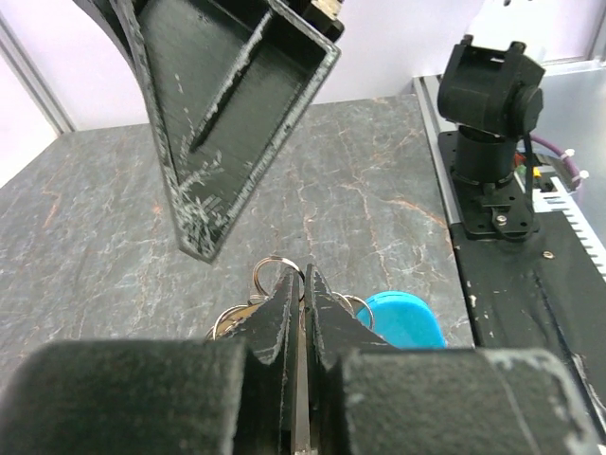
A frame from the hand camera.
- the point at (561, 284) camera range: 31.9 centimeters.
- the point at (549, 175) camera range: 42.6 centimeters.
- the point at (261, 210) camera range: 46.4 centimeters.
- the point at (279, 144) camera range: 12.2 centimeters.
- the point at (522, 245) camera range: 35.7 centimeters.
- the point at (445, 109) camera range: 36.7 centimeters.
